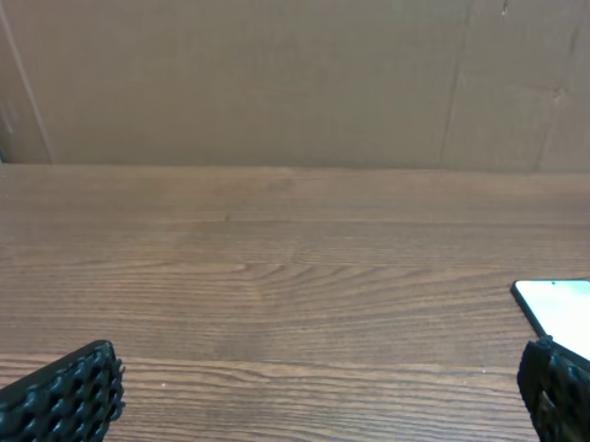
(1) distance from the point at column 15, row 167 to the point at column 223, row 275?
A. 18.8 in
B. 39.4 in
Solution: A.
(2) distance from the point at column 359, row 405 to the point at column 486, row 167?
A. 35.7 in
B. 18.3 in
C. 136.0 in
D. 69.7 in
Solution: B.
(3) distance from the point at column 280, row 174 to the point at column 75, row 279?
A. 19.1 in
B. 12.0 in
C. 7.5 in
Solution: B.
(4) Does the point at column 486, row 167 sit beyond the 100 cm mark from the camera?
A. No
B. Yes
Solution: A.
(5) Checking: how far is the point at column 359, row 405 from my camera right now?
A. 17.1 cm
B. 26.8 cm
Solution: B.
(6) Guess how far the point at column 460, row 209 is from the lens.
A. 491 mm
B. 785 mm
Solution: A.
